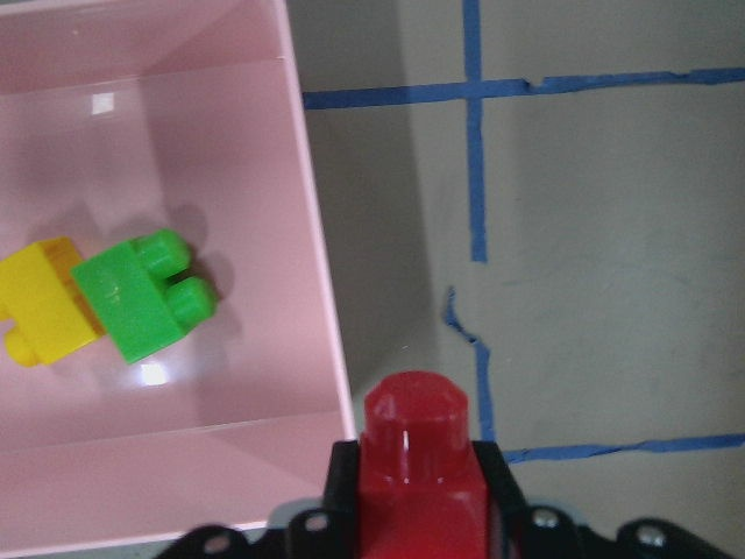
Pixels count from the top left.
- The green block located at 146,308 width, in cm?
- About 5.7 centimetres
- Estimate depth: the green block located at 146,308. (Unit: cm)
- About 30.5 centimetres
